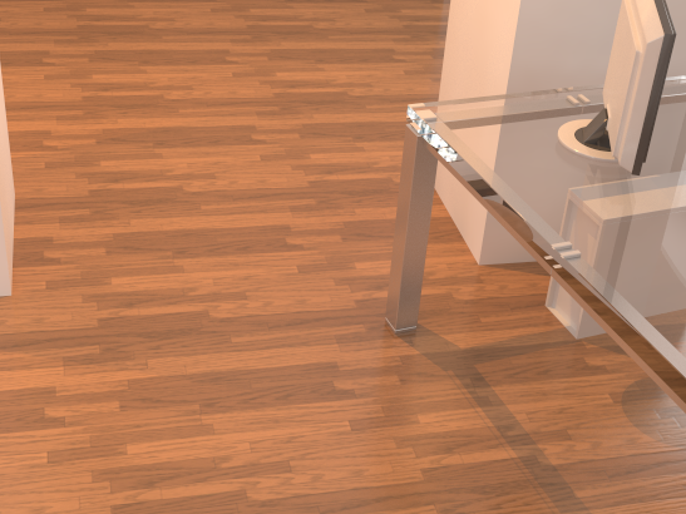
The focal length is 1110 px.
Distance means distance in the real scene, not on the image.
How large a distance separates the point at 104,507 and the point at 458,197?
5.89 feet

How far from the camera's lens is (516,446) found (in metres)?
3.06

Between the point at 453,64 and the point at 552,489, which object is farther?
the point at 453,64

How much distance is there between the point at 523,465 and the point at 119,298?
138 centimetres

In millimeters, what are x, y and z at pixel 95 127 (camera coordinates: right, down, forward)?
(-977, -514, 4519)

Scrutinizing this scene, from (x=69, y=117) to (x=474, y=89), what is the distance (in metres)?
1.74

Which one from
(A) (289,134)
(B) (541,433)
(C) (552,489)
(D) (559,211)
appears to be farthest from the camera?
(A) (289,134)

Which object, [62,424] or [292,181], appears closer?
[62,424]

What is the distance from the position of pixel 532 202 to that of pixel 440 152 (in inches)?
14.8

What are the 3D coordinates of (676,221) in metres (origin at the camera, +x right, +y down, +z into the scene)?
(0.81, -0.09, 2.67)

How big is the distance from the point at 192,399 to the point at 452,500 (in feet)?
2.61

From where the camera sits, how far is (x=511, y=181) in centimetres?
278

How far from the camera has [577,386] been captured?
330 cm

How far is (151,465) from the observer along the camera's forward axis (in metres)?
2.91

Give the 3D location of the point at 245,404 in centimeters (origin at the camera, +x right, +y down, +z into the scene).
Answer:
(-27, 41, 314)

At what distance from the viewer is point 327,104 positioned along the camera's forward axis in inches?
191

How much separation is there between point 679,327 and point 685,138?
960 millimetres

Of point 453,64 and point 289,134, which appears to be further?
point 289,134

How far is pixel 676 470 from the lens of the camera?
3.01 m

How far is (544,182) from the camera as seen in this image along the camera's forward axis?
2789mm

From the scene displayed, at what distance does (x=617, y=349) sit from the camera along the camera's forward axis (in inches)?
137

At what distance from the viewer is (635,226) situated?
2.63 m

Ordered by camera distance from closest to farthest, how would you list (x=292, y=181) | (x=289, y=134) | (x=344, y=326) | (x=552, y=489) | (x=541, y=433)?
(x=552, y=489)
(x=541, y=433)
(x=344, y=326)
(x=292, y=181)
(x=289, y=134)
